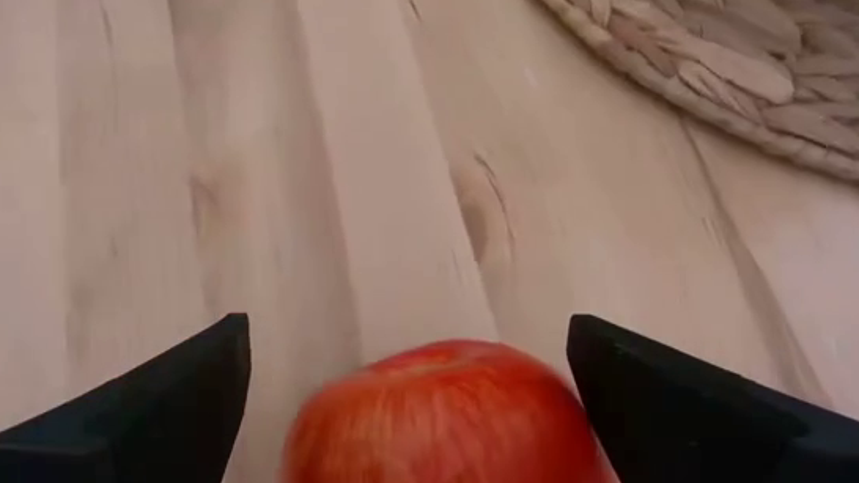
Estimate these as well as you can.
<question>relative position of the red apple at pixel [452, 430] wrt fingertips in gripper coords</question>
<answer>0.4 centimetres right; 0.7 centimetres down; 2.2 centimetres back</answer>
